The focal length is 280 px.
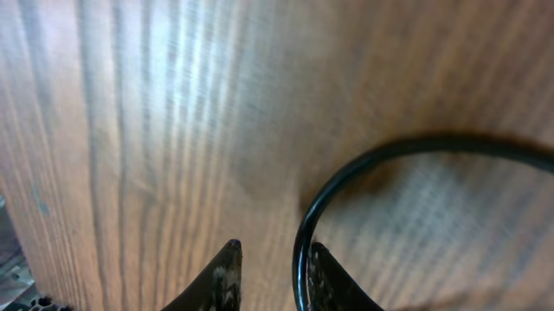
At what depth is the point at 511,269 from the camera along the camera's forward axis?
0.319ft

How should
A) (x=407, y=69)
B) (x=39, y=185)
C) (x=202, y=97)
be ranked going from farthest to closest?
(x=39, y=185)
(x=202, y=97)
(x=407, y=69)

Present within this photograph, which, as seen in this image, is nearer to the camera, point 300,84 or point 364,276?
point 300,84

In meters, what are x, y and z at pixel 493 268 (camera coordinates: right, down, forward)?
(0.077, 0.040, 0.099)

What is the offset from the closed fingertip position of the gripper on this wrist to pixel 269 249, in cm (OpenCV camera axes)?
(-0.3, 0.8, 3.1)

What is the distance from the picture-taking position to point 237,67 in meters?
0.094

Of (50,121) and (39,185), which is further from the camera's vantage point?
(39,185)

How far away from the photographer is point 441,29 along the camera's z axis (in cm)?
7.3

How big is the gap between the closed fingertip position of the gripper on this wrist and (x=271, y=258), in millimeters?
36

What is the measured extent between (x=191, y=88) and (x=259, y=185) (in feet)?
0.147

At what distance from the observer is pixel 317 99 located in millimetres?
91

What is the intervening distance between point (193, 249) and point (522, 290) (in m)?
0.137

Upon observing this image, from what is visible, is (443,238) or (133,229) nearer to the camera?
(443,238)

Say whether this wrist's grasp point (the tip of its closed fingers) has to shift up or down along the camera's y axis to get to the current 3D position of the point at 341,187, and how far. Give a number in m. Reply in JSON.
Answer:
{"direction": "up", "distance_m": 0.022}

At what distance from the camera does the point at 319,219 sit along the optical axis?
0.363 ft

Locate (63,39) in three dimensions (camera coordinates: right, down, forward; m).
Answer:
(-0.084, -0.046, 0.109)

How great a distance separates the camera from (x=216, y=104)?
0.335 feet

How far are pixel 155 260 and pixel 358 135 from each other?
13.1 cm

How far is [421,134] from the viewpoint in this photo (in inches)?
3.37

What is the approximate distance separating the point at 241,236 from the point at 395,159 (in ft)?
0.244

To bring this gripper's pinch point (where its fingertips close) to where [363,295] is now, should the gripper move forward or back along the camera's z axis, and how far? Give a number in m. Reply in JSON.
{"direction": "back", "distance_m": 0.035}

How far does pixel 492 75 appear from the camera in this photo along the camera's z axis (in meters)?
0.074

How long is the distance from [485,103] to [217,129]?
0.086 metres

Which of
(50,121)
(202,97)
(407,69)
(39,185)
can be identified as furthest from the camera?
(39,185)

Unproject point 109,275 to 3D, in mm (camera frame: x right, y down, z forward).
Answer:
(-108, 77, 178)

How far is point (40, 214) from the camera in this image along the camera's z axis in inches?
6.73

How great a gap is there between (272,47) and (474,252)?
9.9 centimetres
